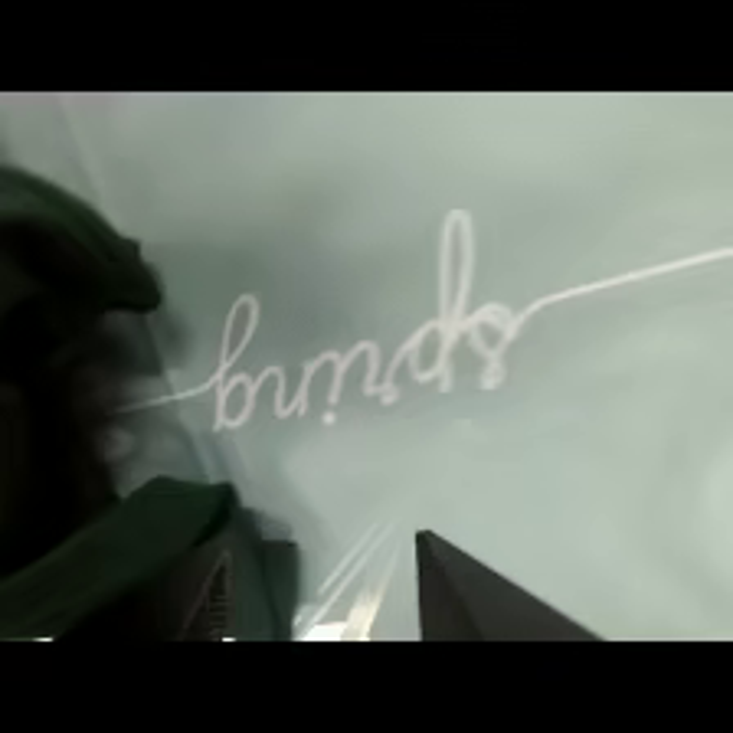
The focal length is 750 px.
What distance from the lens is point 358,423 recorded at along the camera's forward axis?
0.723 ft

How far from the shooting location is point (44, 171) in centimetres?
23.5

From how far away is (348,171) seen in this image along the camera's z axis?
0.197 meters

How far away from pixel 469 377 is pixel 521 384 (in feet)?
0.045

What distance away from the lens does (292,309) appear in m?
0.217

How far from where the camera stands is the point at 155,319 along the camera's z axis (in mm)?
238

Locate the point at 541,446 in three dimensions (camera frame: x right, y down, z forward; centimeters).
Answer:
(5.9, 1.0, 19.9)

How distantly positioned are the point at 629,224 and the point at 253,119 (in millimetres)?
101

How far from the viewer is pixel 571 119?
0.171m

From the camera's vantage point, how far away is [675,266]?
0.565 ft

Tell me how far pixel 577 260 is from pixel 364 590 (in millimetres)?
121

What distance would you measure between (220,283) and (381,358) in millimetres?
54

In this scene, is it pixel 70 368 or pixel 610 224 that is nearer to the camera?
pixel 610 224

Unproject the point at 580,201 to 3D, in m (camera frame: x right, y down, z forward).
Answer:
(0.061, -0.048, 0.176)

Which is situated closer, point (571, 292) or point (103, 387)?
point (571, 292)

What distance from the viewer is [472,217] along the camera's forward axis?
0.187 metres

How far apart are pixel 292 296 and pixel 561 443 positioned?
0.084 metres

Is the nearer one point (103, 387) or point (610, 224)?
point (610, 224)

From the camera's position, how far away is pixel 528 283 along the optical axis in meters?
0.187

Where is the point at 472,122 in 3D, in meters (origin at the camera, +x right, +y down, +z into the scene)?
(0.037, -0.068, 0.180)

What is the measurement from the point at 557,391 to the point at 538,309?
2.2 cm
